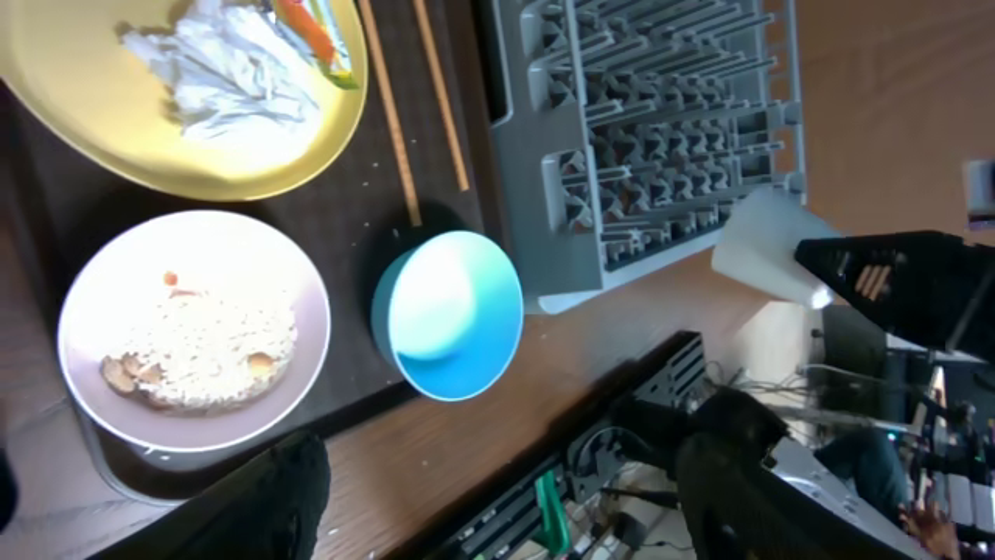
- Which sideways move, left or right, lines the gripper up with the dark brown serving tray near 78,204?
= left
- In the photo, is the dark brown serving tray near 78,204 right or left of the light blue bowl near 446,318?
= left
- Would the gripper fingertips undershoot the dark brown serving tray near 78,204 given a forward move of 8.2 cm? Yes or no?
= Yes.
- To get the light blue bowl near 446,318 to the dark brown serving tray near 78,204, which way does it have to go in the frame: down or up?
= up
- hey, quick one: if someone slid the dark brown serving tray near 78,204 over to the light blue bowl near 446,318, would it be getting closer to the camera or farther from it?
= farther
